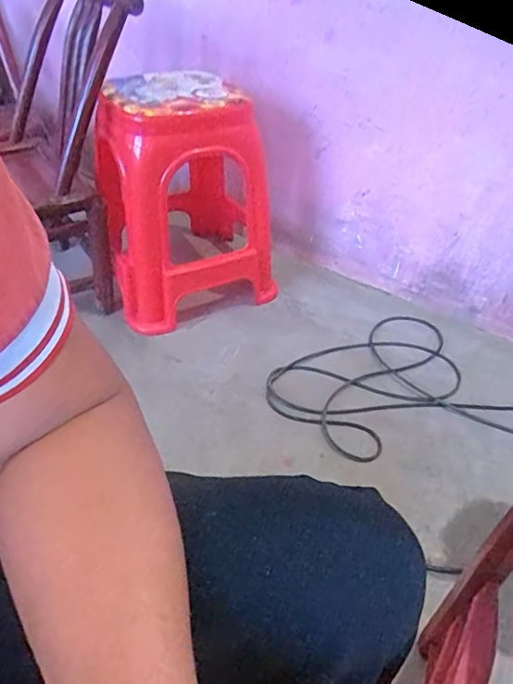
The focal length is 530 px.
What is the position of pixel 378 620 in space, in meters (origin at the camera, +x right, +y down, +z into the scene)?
(0.072, 0.165, 0.311)

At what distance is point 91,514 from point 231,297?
1.028 meters

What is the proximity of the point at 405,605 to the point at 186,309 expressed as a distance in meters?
1.045

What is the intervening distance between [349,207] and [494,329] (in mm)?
472

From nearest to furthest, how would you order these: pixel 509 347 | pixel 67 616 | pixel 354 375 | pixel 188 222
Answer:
pixel 67 616 < pixel 354 375 < pixel 509 347 < pixel 188 222

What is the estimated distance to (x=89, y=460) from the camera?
0.904 feet

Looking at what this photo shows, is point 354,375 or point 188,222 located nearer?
point 354,375

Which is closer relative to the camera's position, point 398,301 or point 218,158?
point 218,158

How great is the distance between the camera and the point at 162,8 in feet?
3.886

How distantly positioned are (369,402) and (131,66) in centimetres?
100.5

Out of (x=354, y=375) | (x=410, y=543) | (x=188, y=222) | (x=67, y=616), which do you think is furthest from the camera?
(x=188, y=222)

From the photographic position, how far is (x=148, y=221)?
3.367 feet

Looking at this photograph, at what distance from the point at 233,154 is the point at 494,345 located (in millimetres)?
764

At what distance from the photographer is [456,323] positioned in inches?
52.49

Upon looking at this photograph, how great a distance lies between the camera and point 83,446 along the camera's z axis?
280mm

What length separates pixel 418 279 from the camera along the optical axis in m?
1.352

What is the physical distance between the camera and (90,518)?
252 millimetres

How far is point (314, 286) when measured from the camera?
1.314 m

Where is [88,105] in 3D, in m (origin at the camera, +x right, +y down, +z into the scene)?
(-0.323, -0.454, 1.009)

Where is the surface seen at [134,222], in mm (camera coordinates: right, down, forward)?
(-243, -237, 1048)

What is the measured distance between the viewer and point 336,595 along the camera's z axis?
1.054 ft

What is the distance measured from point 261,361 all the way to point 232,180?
1.328 ft

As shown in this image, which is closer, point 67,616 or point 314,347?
point 67,616
